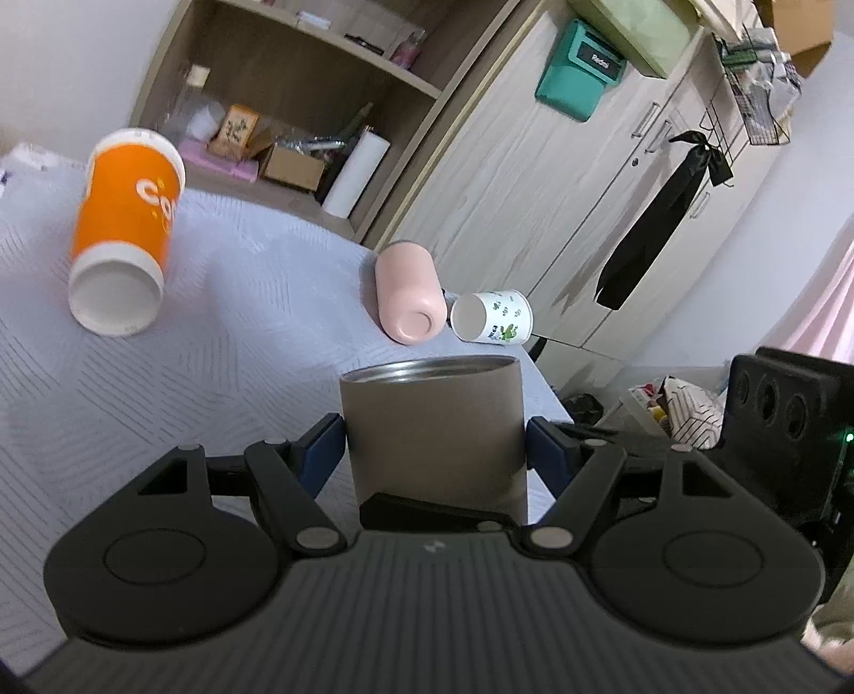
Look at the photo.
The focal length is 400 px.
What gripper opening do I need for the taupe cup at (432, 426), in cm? 6.1 centimeters
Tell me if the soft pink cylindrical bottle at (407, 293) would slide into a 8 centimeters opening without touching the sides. Yep
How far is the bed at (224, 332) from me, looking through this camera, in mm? 231 millimeters
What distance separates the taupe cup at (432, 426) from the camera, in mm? 118 millimeters
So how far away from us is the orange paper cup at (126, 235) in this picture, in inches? 6.1 inches
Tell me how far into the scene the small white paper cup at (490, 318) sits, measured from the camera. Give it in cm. 41.1 centimeters
